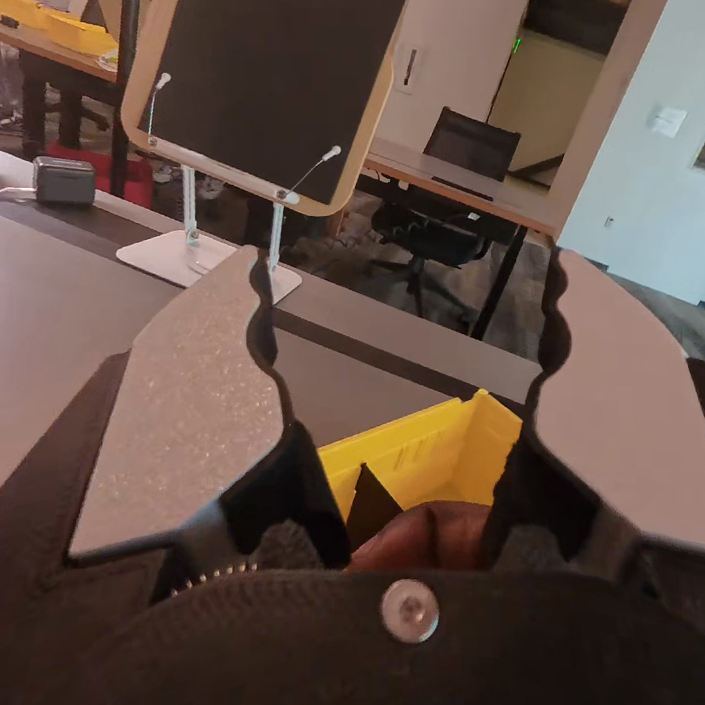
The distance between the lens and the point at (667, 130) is 371cm.
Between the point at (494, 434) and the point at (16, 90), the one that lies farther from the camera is the point at (16, 90).
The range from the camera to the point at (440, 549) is 24cm.
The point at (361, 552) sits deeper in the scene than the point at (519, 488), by 20cm.
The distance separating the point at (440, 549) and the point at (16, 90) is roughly 317cm.
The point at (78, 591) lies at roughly 6cm from the camera.
